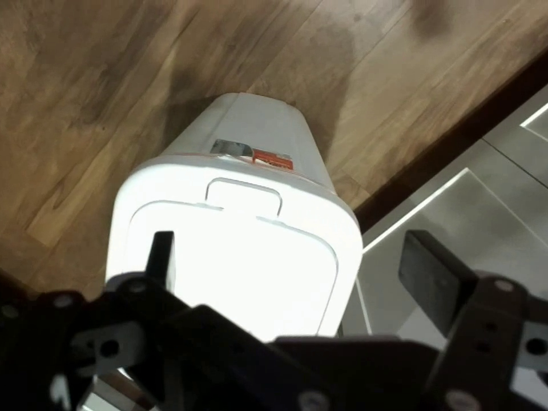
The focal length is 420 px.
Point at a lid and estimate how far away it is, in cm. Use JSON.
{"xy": [238, 252], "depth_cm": 51.4}
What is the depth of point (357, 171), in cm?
104.7
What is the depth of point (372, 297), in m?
0.82
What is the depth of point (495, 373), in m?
0.08
